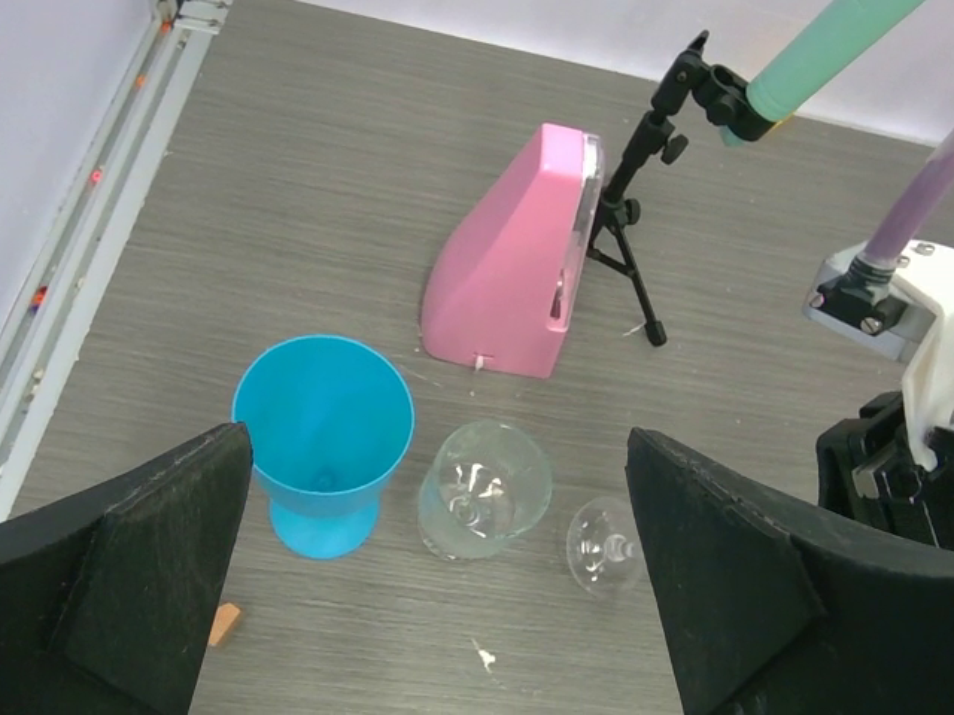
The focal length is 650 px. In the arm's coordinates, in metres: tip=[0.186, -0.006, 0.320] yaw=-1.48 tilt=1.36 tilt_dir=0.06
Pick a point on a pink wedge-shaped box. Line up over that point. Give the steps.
Pink wedge-shaped box: at (498, 297)
Going straight down, the gripper lands at: (364, 608)
Error right in the image: about 0.075 m
Error up in the image: about 0.192 m
Image right, in the arm's axes = (cos(yaw), sin(yaw)) = (cos(-1.48), sin(-1.48)) = (0.091, -0.996)
Image up, in the arm's axes = (-sin(yaw), cos(yaw)) = (0.996, 0.091)
Move = error right * image right + error up * image up = 0.075 * (0.091, -0.996) + 0.192 * (0.996, 0.091) = (0.198, -0.057) m
New position = tip + move = (0.186, -0.006) + (0.198, -0.057) = (0.384, -0.063) m
Distance to move = sqrt(0.198^2 + (-0.057)^2) = 0.206 m
Lined up to begin with (within 0.02 m)? 0.206 >= 0.02, so no
